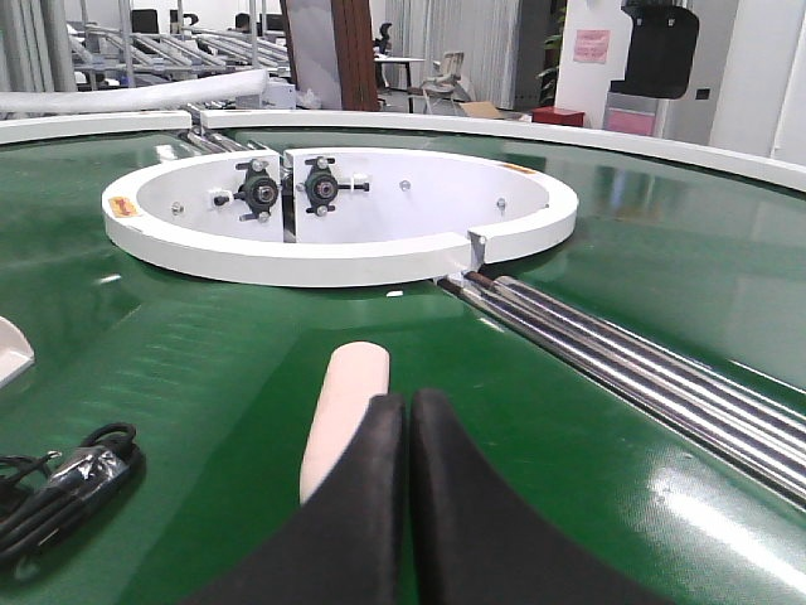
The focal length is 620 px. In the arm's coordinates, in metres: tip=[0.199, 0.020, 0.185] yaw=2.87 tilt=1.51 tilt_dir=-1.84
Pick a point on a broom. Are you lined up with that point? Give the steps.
Broom: at (343, 417)
Spot straight below the gripper: below the image
Gap right in the image ≈ -0.024 m
Gap up in the image ≈ 0.171 m
Image right, in the arm's axes = (cos(yaw), sin(yaw)) = (cos(2.87), sin(2.87)) = (-0.963, 0.268)
Image up, in the arm's axes = (-sin(yaw), cos(yaw)) = (-0.268, -0.963)
Move = gap right × image right + gap up × image up = -0.024 × (-0.963, 0.268) + 0.171 × (-0.268, -0.963) = (-0.023, -0.171) m
New position = tip + move = (0.199, 0.020) + (-0.023, -0.171) = (0.176, -0.151) m
Length of the move = √((-0.023)² + (-0.171)²) = 0.173 m
Lined up (within 0.02 m)? 0.173 ≥ 0.02, so no
